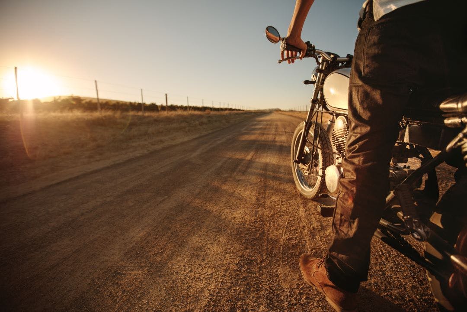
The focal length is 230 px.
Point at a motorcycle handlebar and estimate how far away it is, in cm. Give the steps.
Location: (310, 52)
Edges: (281, 47), (349, 59)
Apparent span = √((349 − 281)² + (59 − 47)²) = 69 px
Actual span ≈ 48.0 cm
Depth = focal length × actual span ÷ apparent span = 230 × 48.0 ÷ 69 = 160.0 cm
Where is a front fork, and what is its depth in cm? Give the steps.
Location: (310, 121)
Edges: (301, 163), (323, 62)
Apparent span = √((323 − 301)² + (163 − 62)²) = 103 px
Actual span ≈ 82.7 cm
Depth = focal length × actual span ÷ apparent span = 230 × 82.7 ÷ 103 = 184.7 cm
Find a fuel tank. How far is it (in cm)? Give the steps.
Location: (337, 89)
Edges: (334, 108), (340, 68)
Apparent span = √((340 − 334)² + (108 − 68)²) = 40 px
Actual span ≈ 23.6 cm
Depth = focal length × actual span ÷ apparent span = 230 × 23.6 ÷ 40 = 135.7 cm
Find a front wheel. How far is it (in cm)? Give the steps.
Location: (311, 166)
Edges: (310, 198), (314, 122)
Apparent span = √((314 − 310)² + (198 − 122)²) = 76 px
Actual span ≈ 60.8 cm
Depth = focal length × actual span ÷ apparent span = 230 × 60.8 ÷ 76 = 184.0 cm
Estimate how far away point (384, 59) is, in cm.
86.7
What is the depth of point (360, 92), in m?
0.91
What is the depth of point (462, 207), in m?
0.85
